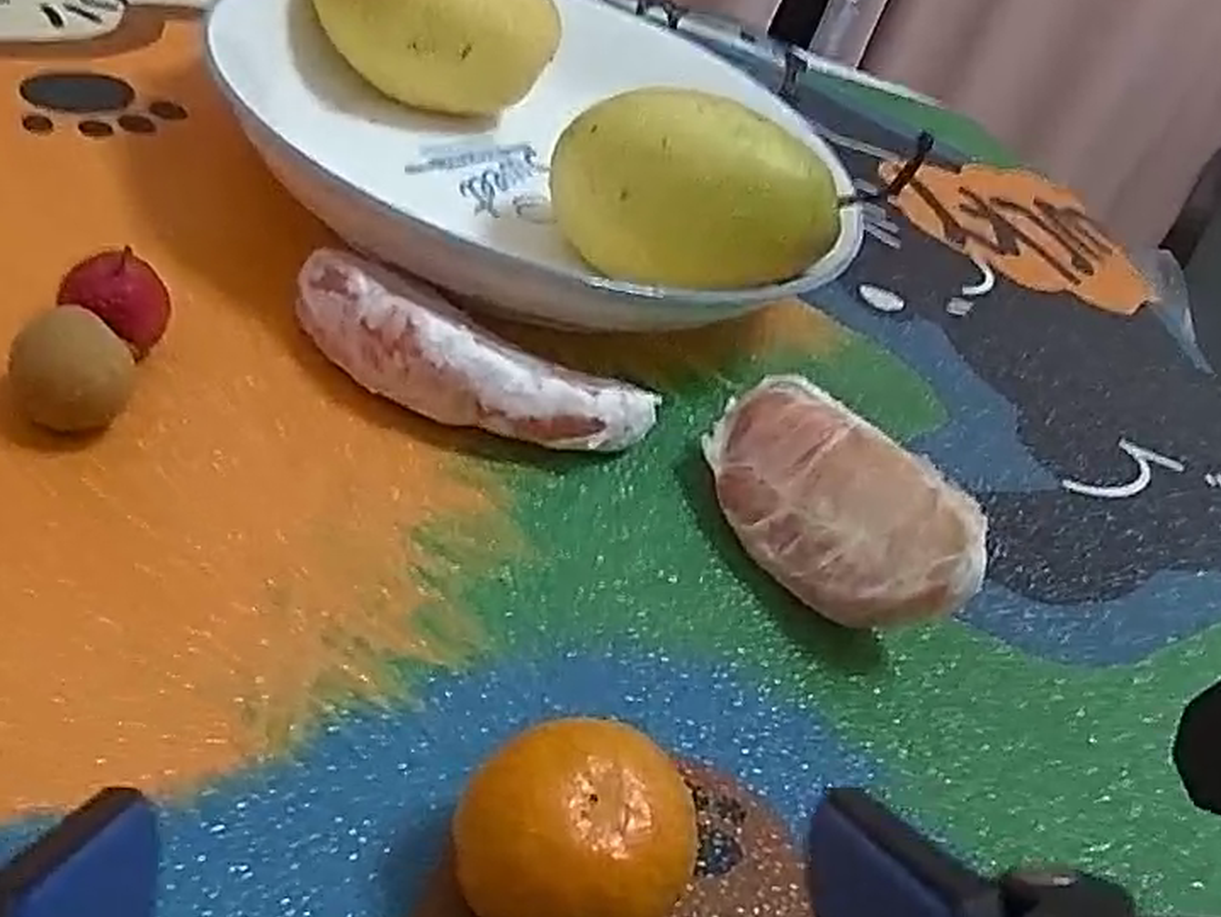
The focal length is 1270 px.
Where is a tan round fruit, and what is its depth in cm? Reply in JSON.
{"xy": [70, 366], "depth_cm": 25.1}
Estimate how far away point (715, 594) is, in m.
0.286
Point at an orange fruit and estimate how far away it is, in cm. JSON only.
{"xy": [580, 827], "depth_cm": 19.0}
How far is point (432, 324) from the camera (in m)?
0.285
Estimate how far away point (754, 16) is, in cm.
168.3
